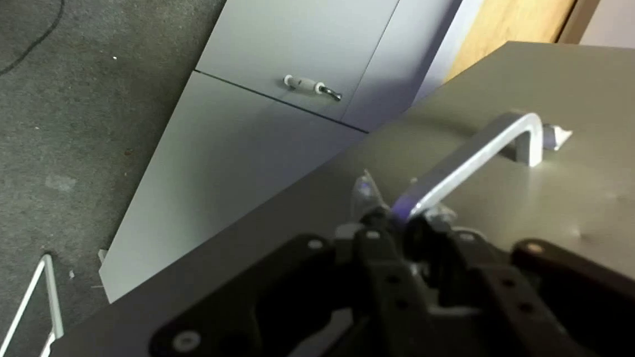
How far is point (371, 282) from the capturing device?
0.315 ft

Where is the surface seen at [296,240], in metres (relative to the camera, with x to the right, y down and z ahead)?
(-0.006, 0.018, 0.120)

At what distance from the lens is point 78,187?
1.074 metres

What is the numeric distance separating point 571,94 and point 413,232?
0.495ft

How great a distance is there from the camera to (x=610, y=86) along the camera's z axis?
228mm

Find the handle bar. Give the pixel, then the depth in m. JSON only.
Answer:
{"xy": [471, 158], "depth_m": 0.161}

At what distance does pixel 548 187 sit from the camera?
179 mm

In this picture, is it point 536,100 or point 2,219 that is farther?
point 2,219

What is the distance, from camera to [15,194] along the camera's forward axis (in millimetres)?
1001

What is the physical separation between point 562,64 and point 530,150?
108 mm

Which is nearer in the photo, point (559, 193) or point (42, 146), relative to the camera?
point (559, 193)

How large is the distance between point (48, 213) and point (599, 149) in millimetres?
1201

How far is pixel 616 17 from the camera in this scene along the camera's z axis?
1.568 feet

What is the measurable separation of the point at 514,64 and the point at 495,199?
136 mm

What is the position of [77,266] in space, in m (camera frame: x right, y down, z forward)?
(-0.675, 0.249, 1.144)

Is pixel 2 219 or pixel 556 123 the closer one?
pixel 556 123

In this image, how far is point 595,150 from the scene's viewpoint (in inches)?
7.54

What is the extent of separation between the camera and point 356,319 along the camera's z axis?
10.4cm
